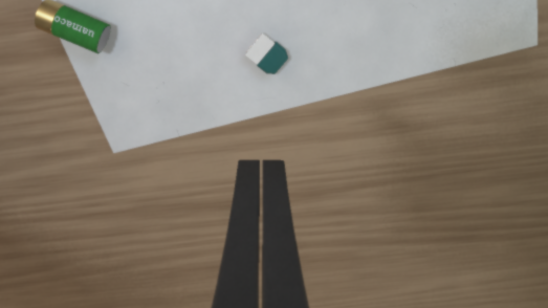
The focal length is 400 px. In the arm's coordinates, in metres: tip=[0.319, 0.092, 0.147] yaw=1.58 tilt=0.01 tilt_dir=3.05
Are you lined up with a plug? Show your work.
Plug: pixel (267, 55)
Where the gripper would land: (261, 30)
Offset right in the picture ≈ 0.005 m
Offset up in the picture ≈ -0.018 m
Picture right, in the arm's axes = (cos(yaw), sin(yaw)) = (cos(1.58), sin(1.58)) = (-0.009, 1.000)
Picture up, in the arm's axes = (-sin(yaw), cos(yaw)) = (-1.000, -0.009)
Move = offset right × picture right + offset up × picture up = 0.005 × (-0.009, 1.000) + (-0.018) × (-1.000, -0.009) = (0.018, 0.005) m
Target = tip + move = (0.319, 0.092) + (0.018, 0.005) = (0.337, 0.097) m
Distance to move = √(0.018² + 0.005²) = 0.019 m
Lined up (within 0.02 m)? 0.019 < 0.02, so yes
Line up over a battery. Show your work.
Battery: pixel (72, 25)
Where the gripper would land: (261, 30)
Offset right in the picture ≈ -0.148 m
Offset up in the picture ≈ 0.007 m
Picture right, in the arm's axes = (cos(yaw), sin(yaw)) = (cos(1.58), sin(1.58)) = (-0.009, 1.000)
Picture up, in the arm's axes = (-sin(yaw), cos(yaw)) = (-1.000, -0.009)
Move = offset right × picture right + offset up × picture up = -0.148 × (-0.009, 1.000) + 0.007 × (-1.000, -0.009) = (-0.006, -0.148) m
Target = tip + move = (0.319, 0.092) + (-0.006, -0.148) = (0.313, -0.056) m
Distance to move = √((-0.006)² + (-0.148)²) = 0.148 m
Already lined up (within 0.02 m)? 0.148 ≥ 0.02, so no
